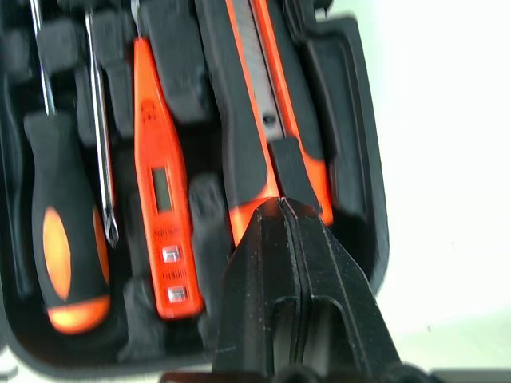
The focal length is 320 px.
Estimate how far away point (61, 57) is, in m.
0.12
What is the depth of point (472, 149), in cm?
11.8
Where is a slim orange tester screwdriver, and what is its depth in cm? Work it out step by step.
Pixel: (159, 200)
Opposite edges: (135, 161), (183, 155)
Span in the image = √((183 − 135)² + (161 − 155)²) = 48 px
Real span ≈ 1.6 cm
Distance = focal length × real span ÷ span in the image = 320 × 1.6 ÷ 48 = 10.7 cm
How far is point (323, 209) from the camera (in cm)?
11.0
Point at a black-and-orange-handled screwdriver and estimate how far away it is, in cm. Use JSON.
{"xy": [61, 240], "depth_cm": 10.5}
